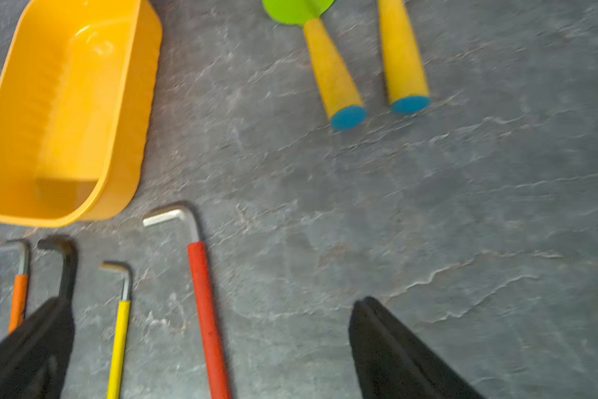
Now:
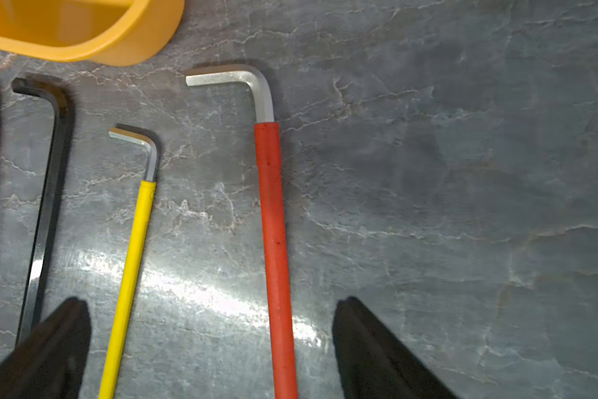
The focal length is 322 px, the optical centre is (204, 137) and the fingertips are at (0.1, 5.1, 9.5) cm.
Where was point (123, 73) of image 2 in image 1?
[107, 224]
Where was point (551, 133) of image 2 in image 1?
[376, 218]
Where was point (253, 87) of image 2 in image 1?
[183, 220]
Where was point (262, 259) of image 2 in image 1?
[203, 349]
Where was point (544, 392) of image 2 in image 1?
out of view
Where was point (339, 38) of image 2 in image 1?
[235, 178]
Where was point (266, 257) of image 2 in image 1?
[204, 346]
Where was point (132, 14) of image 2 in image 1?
[99, 184]
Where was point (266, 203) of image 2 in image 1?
[200, 301]
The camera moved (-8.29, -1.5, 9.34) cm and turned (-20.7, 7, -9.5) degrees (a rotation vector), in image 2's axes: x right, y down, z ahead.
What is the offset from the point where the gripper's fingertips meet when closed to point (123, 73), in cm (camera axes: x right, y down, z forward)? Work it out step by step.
Match in image 1: (107, 224)
Lens distortion: small
Without the rotation = (107, 224) rotated by (20.7, -7, 9.5) degrees = (61, 86)
Parallax in x = 61 - 123 = -62 px
Pixels from centre = 61 - 204 = -143 px
Depth = (focal length * move right - pixels from centre * move ahead) / parallax = (322 * (-8.29) - (-143) * 9.34) / (-62) = (-2669.38 - (-1335.62)) / (-62) = -1333.76 / (-62) = 21.5 cm
Right of the camera ~ -5.5 cm
Down from the camera ~ -4.0 cm
From the fingertips = (right, down, depth) - fingertips = (-5.5, -4.0, 21.5) - (0.1, 5.1, 9.5) = (-5.6, -9.1, 12.0) cm
Between the fingers? no
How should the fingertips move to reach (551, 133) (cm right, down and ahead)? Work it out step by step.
Match in image 1: (376, 218)
Lens distortion: small
Without the rotation = (376, 218) rotated by (20.7, -7, 9.5) degrees = (318, 121)
Parallax in x = 318 - 551 = -233 px
Pixels from centre = 318 - 204 = 114 px
Depth = (focal length * move right - pixels from centre * move ahead) / parallax = (322 * (-8.29) - 114 * 9.34) / (-233) = (-2669.38 - 1064.76) / (-233) = -3734.14 / (-233) = 16.0 cm
Right of the camera = (x - centre x) * depth / focal length = (551 - 204) * 16.0 / 322 = 17.2 cm
Down from the camera = (y - centre y) * depth / focal length = (133 - 137) * 16.0 / 322 = -0.2 cm
From the fingertips = (right, down, depth) - fingertips = (17.2, -0.2, 16.0) - (0.1, 5.1, 9.5) = (17.1, -5.3, 6.5) cm
Between the fingers? no
